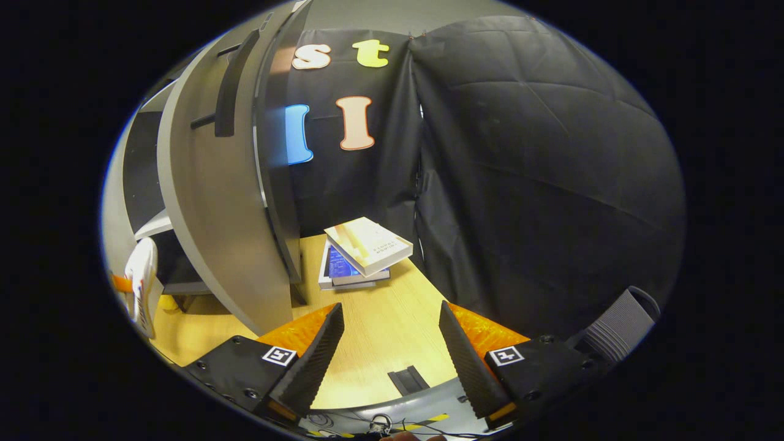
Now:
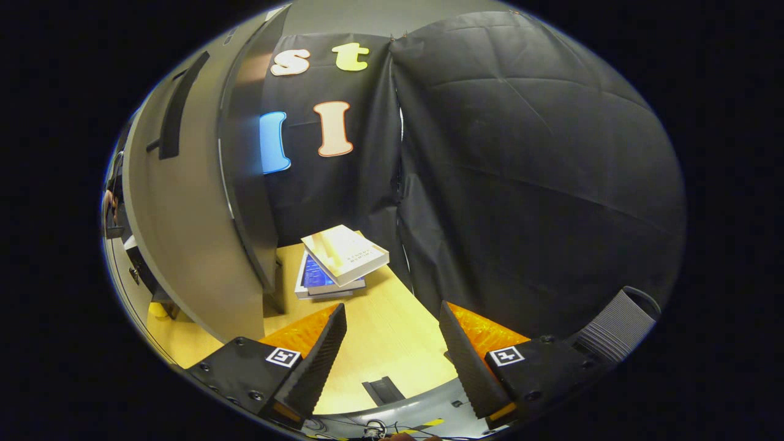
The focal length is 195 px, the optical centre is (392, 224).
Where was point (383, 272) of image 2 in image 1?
[405, 264]
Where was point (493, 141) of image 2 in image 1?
[513, 142]
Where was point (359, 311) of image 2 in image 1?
[382, 301]
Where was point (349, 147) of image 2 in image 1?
[370, 141]
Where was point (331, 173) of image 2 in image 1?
[351, 166]
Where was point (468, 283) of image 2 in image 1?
[482, 278]
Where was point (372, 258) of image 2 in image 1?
[397, 249]
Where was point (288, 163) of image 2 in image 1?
[311, 155]
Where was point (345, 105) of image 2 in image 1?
[367, 100]
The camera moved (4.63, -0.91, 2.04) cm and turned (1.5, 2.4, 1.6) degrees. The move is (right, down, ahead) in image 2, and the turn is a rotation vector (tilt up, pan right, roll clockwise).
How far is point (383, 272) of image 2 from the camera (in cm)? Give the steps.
In image 1: (405, 264)
Lens distortion: small
Corrected for the turn = (405, 264) rotated by (-1.5, -2.4, -1.6) degrees = (398, 269)
Disparity in x = 398 - 383 = 15 px
Pixels from centre = 398 - 392 = 6 px
Depth = (focal length * move right - pixels from centre * move ahead) / disparity = (195 * 4.63 - 6 * 2.04) / 15 = (902.85 - 12.24) / 15 = 890.61 / 15 = 59.4 cm
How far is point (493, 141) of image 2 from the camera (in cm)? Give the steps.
In image 1: (513, 142)
Lens distortion: too large to triangulate
Depth: about 46.6 cm
